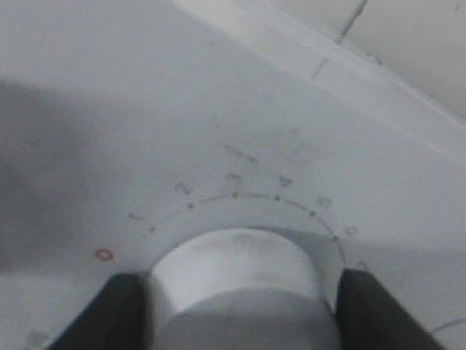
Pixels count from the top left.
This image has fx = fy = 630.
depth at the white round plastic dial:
107 mm
